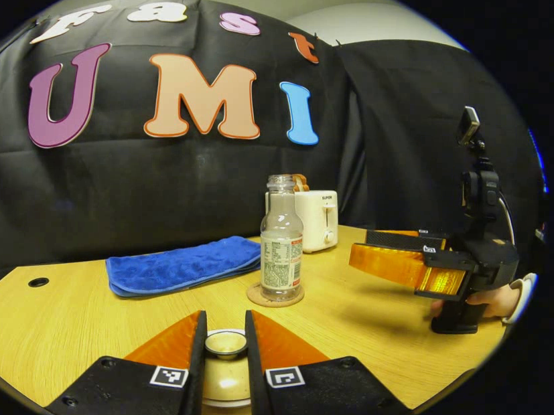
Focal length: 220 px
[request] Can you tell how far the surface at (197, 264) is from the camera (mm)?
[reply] Looks like 361 millimeters.
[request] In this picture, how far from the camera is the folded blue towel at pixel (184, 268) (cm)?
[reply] About 34.4 centimeters.
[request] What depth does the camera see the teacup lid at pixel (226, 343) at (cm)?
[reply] About 9.6 centimeters.
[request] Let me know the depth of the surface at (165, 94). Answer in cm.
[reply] Around 42.3 centimeters.
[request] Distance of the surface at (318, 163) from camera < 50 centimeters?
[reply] no
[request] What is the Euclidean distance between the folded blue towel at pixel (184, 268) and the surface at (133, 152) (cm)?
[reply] approx 33.1 centimeters
